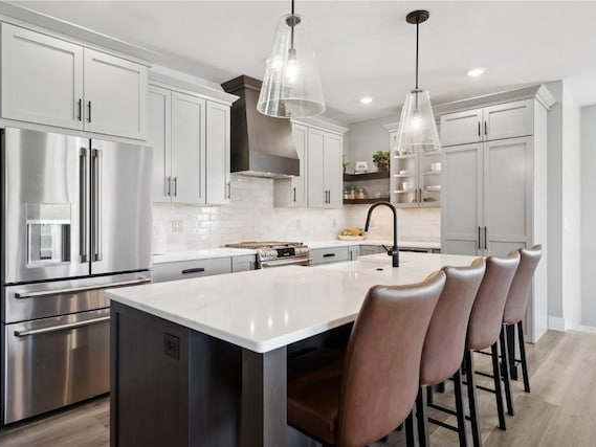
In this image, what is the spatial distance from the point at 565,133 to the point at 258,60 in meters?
3.42

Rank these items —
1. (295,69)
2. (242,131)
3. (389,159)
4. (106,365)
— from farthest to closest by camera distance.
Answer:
1. (389,159)
2. (242,131)
3. (106,365)
4. (295,69)

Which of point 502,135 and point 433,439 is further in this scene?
point 502,135

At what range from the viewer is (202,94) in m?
3.65

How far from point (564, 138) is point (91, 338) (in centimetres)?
491

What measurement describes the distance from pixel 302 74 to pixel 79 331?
2132mm

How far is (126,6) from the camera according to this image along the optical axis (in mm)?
2624

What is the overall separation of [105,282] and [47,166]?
2.73 ft

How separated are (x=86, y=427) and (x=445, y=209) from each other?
3.89 metres

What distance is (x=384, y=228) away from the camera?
5672 millimetres

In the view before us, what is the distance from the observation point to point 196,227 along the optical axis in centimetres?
400

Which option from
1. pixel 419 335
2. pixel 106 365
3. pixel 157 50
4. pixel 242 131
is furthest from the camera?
pixel 242 131

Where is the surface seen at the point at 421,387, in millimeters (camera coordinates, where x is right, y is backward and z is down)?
(493, -1556, 658)

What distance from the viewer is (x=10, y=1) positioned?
253 cm

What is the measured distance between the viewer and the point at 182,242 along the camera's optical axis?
12.7 ft

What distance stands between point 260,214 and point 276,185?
420 mm

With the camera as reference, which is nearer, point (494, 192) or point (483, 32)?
point (483, 32)

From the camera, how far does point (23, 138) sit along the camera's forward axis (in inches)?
88.7

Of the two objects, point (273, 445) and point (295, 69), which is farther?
point (295, 69)

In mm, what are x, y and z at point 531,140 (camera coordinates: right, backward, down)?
(2293, -3851, -813)

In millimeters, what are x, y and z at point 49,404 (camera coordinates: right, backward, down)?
(-1545, -2358, 1128)

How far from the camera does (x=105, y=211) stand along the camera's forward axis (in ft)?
8.56

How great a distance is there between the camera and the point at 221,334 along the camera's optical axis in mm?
1101
